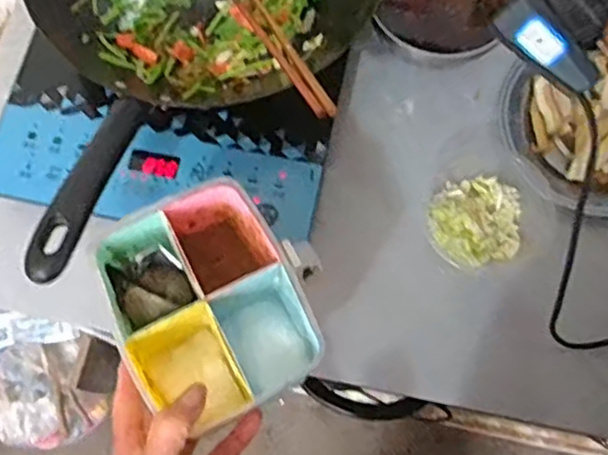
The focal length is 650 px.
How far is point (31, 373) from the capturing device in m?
1.112

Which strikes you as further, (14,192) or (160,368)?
(14,192)

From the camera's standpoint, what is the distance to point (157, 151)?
1.873ft

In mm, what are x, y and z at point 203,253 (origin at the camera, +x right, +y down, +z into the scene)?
(-76, 20, 494)

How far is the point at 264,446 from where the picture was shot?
124.5 centimetres

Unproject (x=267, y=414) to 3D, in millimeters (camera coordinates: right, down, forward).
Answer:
(-70, 364, 1264)

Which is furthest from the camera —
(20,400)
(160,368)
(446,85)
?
(20,400)

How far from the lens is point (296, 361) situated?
43.2 centimetres

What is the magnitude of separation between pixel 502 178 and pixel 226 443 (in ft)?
1.172

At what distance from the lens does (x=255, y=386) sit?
428 millimetres

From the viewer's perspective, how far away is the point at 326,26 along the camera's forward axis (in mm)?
599

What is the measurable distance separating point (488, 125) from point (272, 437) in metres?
0.844

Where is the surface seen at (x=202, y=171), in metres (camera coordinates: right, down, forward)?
(-0.088, -0.049, 0.565)

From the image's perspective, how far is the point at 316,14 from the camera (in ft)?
1.968

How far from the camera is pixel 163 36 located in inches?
23.18

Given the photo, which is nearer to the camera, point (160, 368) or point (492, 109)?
point (160, 368)

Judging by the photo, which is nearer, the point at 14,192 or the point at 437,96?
the point at 14,192

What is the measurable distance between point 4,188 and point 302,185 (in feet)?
0.846

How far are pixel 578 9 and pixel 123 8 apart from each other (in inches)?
15.76

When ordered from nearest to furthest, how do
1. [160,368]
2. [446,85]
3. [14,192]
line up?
[160,368] < [14,192] < [446,85]

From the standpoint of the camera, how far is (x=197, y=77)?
1.891ft

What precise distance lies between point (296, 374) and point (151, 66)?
12.04 inches

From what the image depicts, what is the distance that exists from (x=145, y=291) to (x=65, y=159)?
0.714 feet
